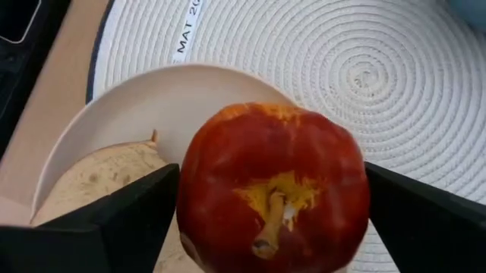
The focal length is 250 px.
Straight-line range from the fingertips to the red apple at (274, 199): 0.04 m.
